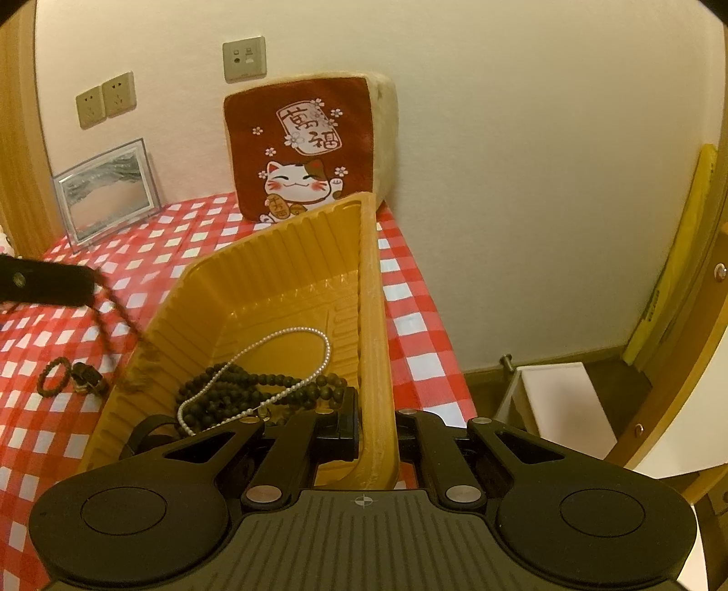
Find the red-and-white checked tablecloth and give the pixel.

(419, 337)

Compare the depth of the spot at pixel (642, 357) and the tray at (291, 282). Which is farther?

The spot at pixel (642, 357).

